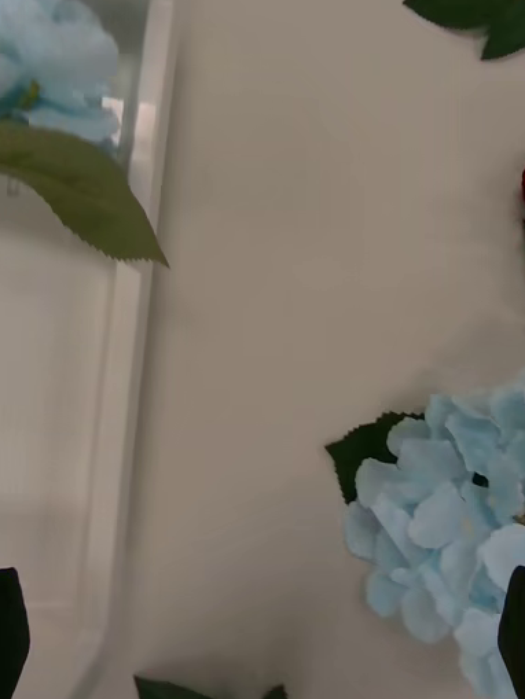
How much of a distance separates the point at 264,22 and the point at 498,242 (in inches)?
8.08

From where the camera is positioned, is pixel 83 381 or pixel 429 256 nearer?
pixel 83 381

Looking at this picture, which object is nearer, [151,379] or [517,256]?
[151,379]

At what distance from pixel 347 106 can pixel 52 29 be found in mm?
182

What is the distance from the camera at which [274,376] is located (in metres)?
0.322

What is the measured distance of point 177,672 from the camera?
31.5cm

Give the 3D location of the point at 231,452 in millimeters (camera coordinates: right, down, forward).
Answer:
(-18, 59, 318)

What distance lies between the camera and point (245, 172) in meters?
0.314

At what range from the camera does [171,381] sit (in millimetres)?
308

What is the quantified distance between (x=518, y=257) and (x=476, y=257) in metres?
0.033

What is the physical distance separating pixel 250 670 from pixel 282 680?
21 mm

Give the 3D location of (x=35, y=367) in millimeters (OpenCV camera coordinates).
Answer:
(-118, 9, 282)

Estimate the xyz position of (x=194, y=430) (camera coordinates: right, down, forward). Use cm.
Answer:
(-3.9, 4.6, 31.2)

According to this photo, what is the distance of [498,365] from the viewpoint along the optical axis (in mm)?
356

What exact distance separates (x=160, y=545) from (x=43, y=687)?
94mm

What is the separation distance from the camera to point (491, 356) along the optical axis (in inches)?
13.96

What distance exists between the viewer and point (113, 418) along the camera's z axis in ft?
0.888

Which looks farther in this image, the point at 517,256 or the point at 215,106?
the point at 517,256

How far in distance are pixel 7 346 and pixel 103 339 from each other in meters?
0.048

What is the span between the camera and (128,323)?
0.860ft

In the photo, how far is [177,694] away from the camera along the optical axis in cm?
30.8
